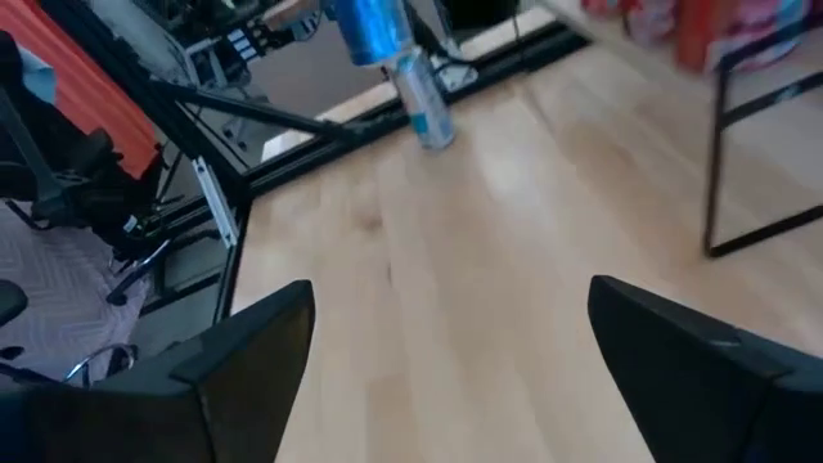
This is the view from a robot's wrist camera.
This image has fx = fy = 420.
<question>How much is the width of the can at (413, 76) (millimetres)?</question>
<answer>48 millimetres</answer>
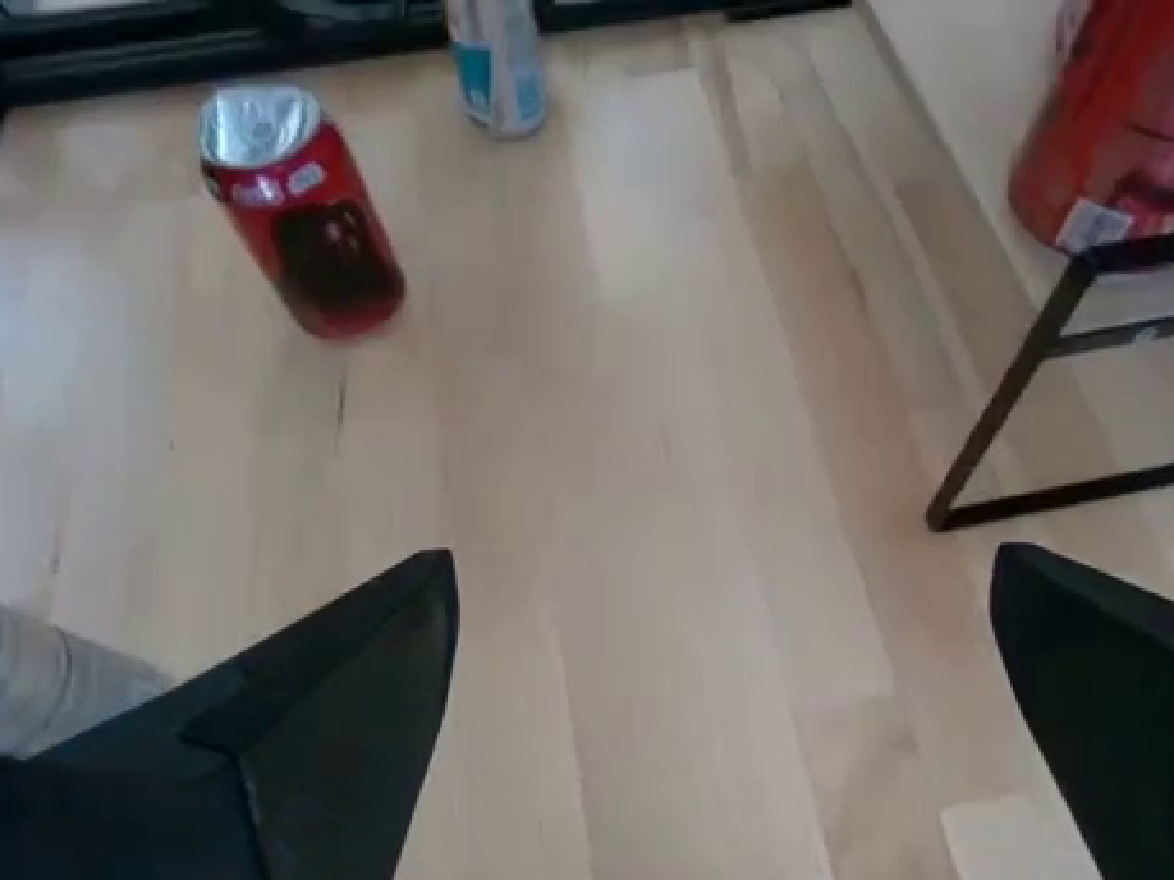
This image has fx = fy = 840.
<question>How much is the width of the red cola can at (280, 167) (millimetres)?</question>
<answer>61 millimetres</answer>
